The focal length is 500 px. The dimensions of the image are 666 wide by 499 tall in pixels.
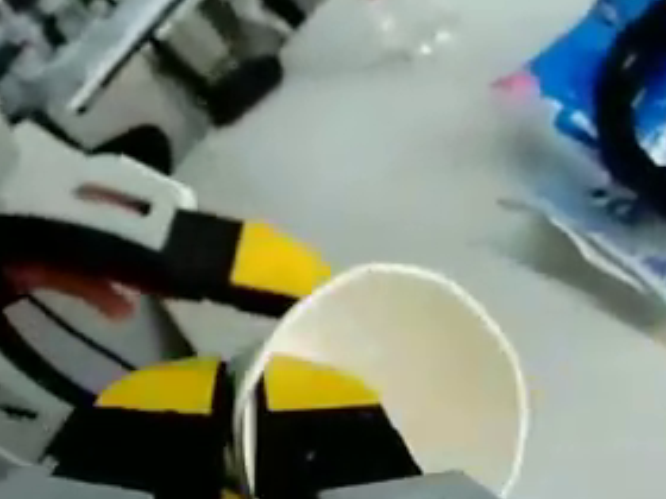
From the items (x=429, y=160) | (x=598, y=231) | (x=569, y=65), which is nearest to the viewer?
(x=598, y=231)

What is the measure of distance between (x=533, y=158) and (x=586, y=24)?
0.304 feet

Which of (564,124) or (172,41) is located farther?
(172,41)

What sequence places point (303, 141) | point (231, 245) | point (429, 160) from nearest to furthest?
1. point (231, 245)
2. point (429, 160)
3. point (303, 141)

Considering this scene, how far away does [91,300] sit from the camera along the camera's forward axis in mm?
177

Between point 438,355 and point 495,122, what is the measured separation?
0.199 metres

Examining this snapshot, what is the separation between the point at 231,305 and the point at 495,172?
0.177 m

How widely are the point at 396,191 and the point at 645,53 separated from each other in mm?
169

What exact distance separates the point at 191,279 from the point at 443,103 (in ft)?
0.798

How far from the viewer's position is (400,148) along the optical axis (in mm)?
329

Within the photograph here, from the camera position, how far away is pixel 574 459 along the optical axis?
16.5 cm

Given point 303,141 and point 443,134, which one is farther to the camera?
point 303,141

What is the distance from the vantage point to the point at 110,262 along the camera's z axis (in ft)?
0.479

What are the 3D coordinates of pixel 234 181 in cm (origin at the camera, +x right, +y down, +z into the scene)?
(-8.7, -6.0, 43.8)

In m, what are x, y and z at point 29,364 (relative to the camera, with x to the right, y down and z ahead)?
(-0.080, 0.036, 0.120)

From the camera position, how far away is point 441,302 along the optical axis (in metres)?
0.129

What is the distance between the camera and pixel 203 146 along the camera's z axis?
1.726 ft

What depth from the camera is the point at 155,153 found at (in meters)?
1.544

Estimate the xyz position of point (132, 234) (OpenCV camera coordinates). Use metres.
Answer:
(-0.058, -0.003, 0.140)

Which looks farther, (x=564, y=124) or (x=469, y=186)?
(x=469, y=186)

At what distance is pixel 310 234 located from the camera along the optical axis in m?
0.335

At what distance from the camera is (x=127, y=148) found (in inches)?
61.15

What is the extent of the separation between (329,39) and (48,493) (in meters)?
0.508
